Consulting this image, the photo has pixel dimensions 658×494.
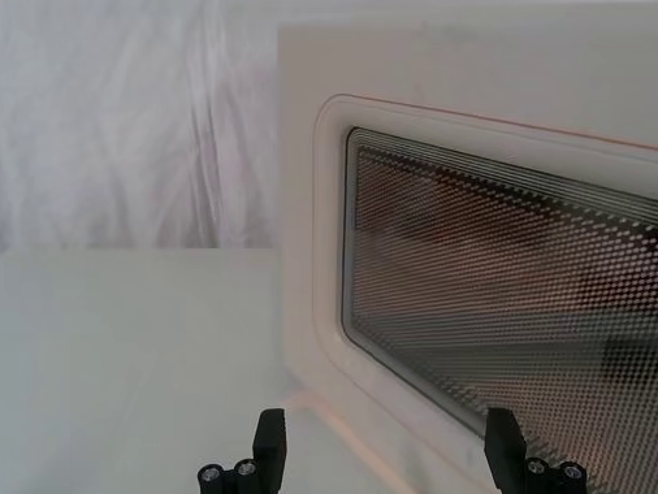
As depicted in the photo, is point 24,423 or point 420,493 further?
point 24,423

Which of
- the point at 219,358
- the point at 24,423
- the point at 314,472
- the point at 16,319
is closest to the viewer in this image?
the point at 314,472

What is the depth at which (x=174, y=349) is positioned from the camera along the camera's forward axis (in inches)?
17.30

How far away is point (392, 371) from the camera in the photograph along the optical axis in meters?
0.282

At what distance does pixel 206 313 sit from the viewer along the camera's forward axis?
0.494 metres

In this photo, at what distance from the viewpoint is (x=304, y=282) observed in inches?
12.77

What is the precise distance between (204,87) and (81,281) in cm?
27.1

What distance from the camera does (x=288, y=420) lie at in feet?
1.166

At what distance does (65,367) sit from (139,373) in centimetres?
6.2

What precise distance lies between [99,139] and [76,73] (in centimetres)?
8.0

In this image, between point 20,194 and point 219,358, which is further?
point 20,194

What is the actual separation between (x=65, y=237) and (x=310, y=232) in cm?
50.4

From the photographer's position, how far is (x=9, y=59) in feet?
2.041

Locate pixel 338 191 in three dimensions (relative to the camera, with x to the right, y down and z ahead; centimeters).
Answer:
(0.6, -3.0, 28.4)

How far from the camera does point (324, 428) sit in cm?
34.7

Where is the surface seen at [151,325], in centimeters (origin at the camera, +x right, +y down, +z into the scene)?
(-16.1, 7.2, 47.5)

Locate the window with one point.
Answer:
(559,338)

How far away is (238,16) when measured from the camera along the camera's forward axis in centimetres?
61.8
